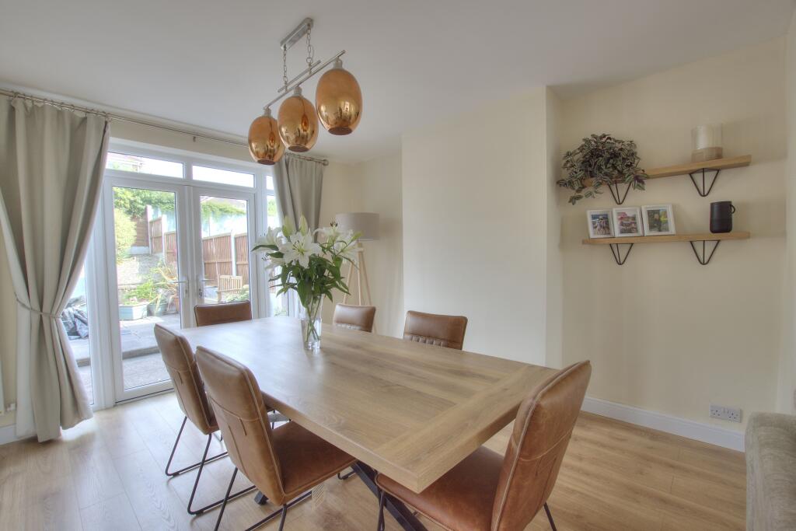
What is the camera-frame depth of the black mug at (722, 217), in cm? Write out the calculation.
Opposite edges: (722, 201), (722, 233)
Physical size across the line of sight ≈ 20.3 cm
Size in the image = 233 - 201 = 32 px
Focal length ≈ 330 px
Distance = focal length · physical size / size in the image = 330 · 20.3 / 32 = 209.3 cm
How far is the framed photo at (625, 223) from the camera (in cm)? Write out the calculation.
Opposite edges: (612, 221), (641, 221)
Physical size across the line of sight ≈ 20.9 cm
Size in the image = 641 - 612 = 29 px
Distance = focal length · physical size / size in the image = 330 · 20.9 / 29 = 237.8 cm
